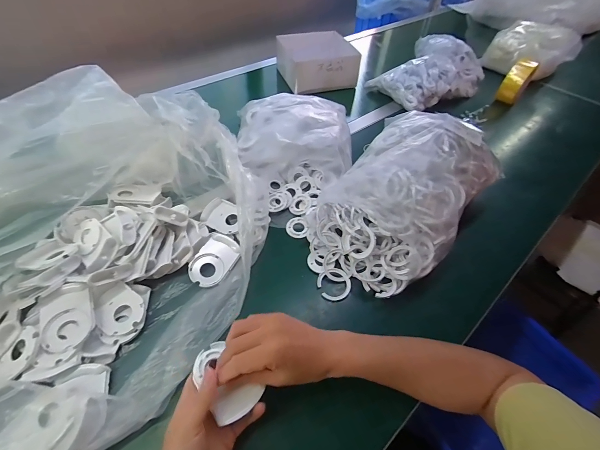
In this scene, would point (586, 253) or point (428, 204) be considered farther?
point (586, 253)

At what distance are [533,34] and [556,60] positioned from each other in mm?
136

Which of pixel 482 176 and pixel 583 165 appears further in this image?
pixel 583 165

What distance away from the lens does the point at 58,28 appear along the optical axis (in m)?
1.60

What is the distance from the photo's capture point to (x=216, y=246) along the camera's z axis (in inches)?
18.21

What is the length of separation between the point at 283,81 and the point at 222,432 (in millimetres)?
938

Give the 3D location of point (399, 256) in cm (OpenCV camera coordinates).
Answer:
(15.6, 5.0, 45.1)

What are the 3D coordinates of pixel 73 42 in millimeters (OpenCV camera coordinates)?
(-1305, -1049, 1647)

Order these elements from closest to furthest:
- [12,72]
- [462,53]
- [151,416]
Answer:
[151,416]
[462,53]
[12,72]

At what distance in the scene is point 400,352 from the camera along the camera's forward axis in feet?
1.09

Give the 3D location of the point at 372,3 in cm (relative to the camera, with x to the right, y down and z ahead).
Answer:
(42.0, -129.0, 166.2)

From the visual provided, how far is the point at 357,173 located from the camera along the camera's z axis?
49.6 cm

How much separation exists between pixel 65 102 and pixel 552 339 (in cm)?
107.2

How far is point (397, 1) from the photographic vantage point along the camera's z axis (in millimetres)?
1513

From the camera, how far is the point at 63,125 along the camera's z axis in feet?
1.54

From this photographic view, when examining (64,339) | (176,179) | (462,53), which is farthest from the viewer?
(462,53)

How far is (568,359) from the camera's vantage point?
0.62 meters

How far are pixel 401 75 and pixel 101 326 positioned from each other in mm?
887

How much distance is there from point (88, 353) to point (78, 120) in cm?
36.7

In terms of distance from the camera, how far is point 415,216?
0.43 m

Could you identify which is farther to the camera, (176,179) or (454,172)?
(176,179)

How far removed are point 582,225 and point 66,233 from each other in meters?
1.33

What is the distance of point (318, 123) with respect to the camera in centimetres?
57.6
